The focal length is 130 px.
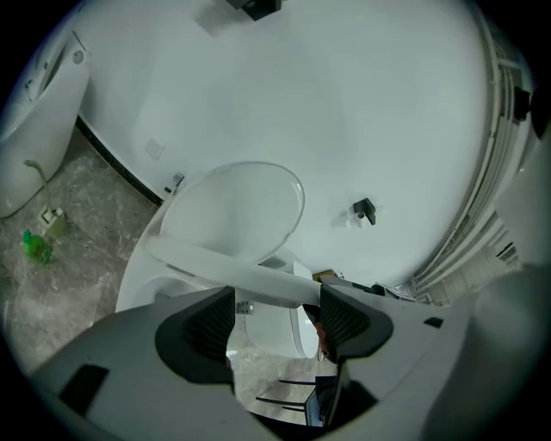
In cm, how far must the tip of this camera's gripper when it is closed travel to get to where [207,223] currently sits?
30.4

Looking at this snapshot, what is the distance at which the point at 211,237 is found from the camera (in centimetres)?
36.9

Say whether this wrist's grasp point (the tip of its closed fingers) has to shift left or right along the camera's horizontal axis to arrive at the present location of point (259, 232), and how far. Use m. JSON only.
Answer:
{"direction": "left", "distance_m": 0.062}

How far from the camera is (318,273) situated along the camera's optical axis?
1406mm

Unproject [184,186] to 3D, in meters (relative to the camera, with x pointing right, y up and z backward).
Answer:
(-0.212, 0.080, -0.258)

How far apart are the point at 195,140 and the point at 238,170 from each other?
0.389 meters

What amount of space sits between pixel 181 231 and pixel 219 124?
42.2cm

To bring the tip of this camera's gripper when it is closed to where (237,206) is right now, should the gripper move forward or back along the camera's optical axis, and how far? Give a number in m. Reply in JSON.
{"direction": "forward", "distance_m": 0.215}

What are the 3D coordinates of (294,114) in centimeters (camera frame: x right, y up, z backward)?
(6.7, 40.1, -40.9)

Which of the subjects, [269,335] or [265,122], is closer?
[265,122]

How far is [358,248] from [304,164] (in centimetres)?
95.5

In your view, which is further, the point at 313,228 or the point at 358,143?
the point at 313,228

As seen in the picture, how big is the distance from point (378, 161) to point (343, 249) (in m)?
0.771

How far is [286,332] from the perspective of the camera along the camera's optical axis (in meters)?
0.660

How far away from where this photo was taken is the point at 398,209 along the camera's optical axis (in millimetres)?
752

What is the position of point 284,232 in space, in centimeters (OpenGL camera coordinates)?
(2.4, -3.6, -41.9)

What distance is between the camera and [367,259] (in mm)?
1253

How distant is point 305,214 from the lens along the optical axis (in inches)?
30.12

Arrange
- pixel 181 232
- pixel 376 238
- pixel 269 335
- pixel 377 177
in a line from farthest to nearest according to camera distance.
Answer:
pixel 376 238 → pixel 269 335 → pixel 377 177 → pixel 181 232

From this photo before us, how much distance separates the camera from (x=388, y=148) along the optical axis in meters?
0.469

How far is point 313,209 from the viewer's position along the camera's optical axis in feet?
2.432

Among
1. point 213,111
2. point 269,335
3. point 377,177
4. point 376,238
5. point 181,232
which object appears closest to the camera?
point 181,232

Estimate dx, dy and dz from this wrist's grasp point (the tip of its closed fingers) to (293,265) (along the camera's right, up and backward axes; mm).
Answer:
(105, -258, -766)

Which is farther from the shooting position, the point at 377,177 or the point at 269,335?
the point at 269,335

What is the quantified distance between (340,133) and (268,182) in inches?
16.60

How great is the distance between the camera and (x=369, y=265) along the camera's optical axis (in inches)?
54.86

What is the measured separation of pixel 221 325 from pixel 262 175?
283 mm
